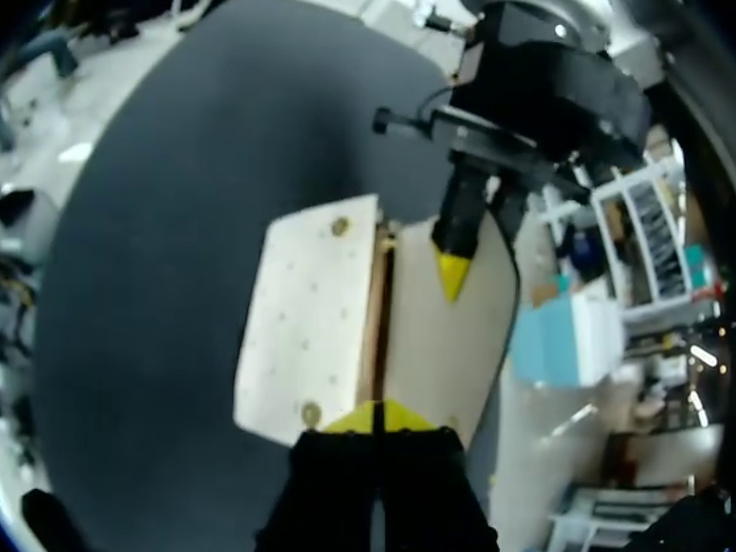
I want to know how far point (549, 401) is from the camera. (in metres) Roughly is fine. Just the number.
1.97
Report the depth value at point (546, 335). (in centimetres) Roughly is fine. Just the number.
147
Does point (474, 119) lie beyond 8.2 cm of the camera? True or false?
True.
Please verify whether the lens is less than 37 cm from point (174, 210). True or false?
True.
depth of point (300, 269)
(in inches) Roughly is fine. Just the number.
10
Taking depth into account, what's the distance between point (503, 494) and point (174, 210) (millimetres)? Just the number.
2399
